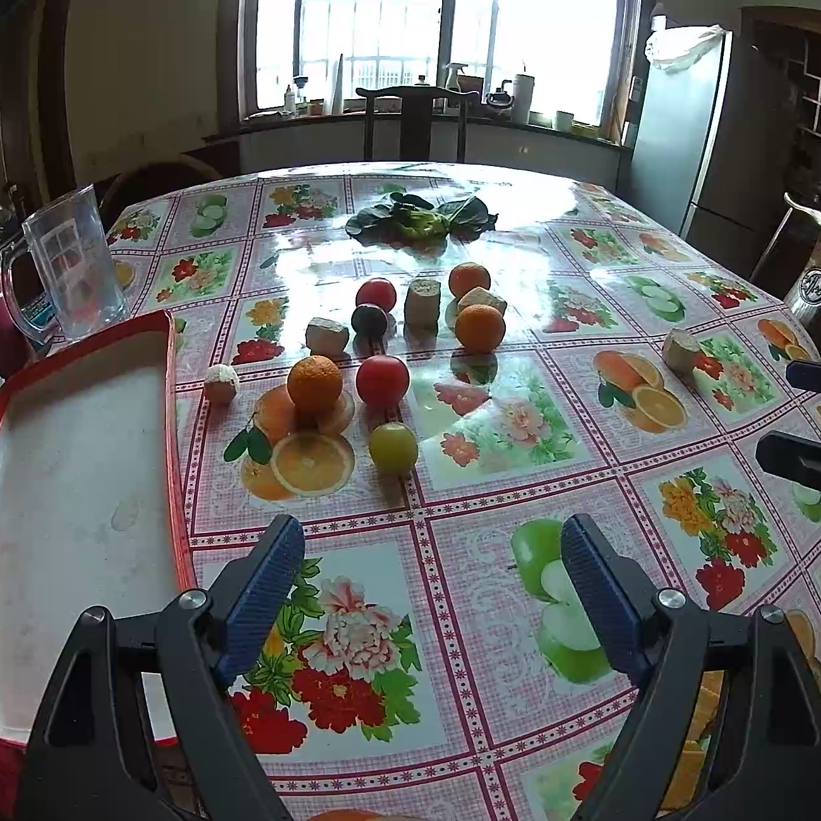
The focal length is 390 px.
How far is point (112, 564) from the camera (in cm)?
14.4
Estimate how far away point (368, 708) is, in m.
0.12
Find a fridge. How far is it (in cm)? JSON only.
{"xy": [684, 133], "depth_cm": 99.7}
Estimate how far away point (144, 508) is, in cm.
17.1
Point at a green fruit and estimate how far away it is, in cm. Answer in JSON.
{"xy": [392, 447], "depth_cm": 19.5}
